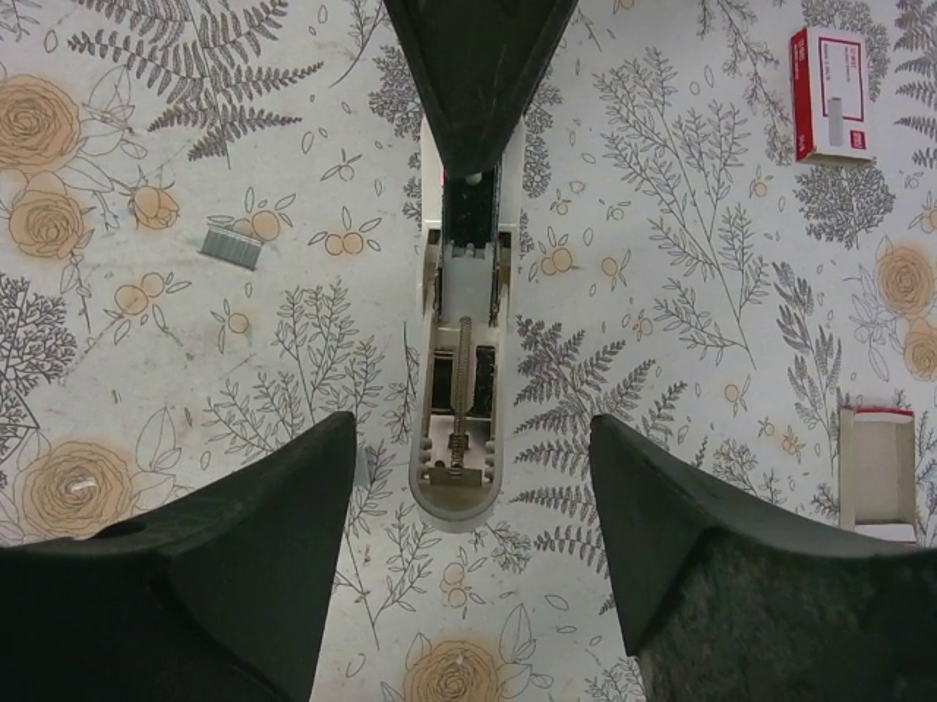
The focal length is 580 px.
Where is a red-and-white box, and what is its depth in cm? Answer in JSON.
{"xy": [827, 57], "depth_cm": 29.5}
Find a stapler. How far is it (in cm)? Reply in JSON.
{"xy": [479, 54], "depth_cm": 12.0}
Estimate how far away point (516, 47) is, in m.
0.118
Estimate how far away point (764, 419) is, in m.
0.286
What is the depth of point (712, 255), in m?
0.287
